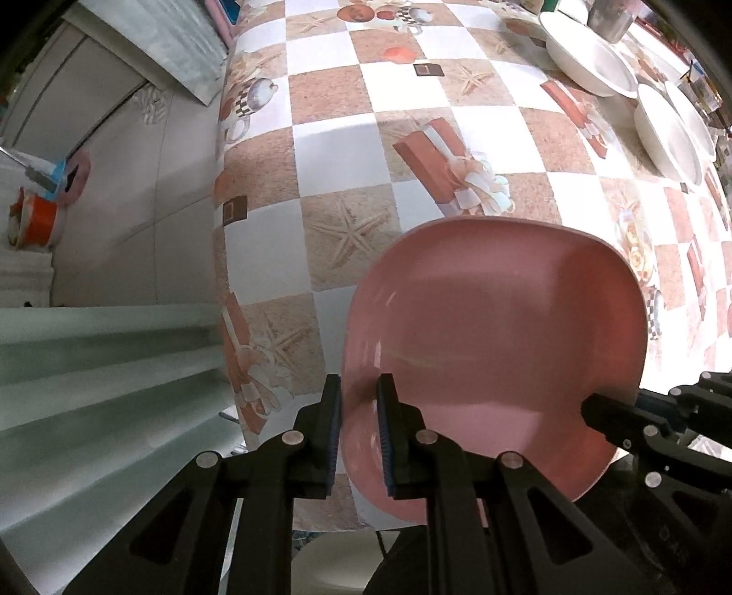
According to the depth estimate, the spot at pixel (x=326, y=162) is 18 cm from the camera.
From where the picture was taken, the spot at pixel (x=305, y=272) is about 18 cm away.
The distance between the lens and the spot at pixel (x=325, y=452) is 7 cm.
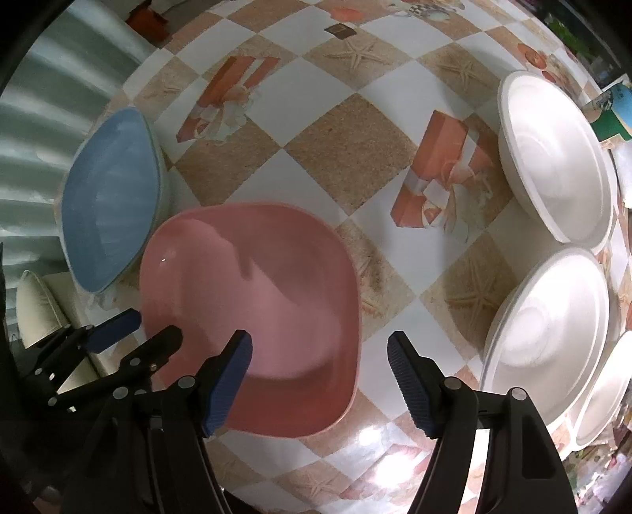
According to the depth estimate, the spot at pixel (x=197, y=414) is 6 cm from the camera.
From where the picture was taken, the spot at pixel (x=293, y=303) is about 14 cm away.
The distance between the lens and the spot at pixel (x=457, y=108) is 12 cm.
